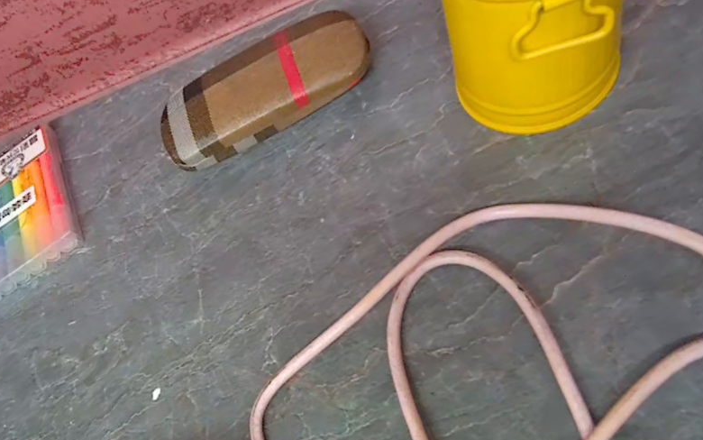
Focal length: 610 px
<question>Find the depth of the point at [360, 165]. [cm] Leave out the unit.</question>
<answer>41.4</answer>
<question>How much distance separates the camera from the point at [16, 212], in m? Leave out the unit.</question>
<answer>0.466</answer>
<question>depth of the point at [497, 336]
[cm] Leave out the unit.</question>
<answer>33.3</answer>
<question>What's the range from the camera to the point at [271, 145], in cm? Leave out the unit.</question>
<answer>44.4</answer>
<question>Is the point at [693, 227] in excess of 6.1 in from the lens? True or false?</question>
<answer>true</answer>
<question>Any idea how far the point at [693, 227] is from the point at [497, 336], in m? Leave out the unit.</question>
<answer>0.106</answer>
